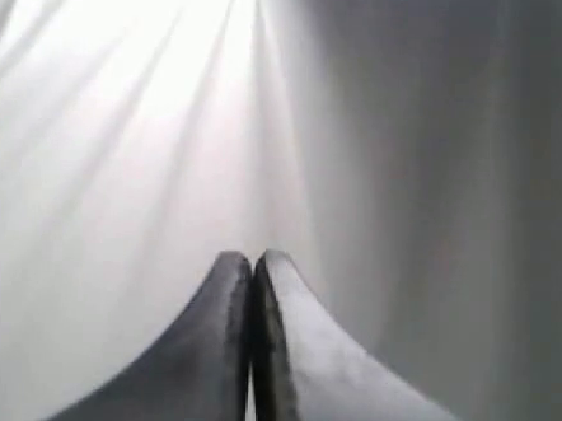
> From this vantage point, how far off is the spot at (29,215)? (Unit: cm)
Approximately 96.1 cm.
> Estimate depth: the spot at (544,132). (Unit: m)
Close to 0.883 m.
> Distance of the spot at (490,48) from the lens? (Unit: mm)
The camera is 912 mm from the spot at (490,48).
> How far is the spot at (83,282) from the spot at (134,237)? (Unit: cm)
About 10.0 cm, straight-line.
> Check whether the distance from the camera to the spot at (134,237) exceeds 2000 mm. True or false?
False
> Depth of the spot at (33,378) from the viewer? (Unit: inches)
Close to 35.9 in.
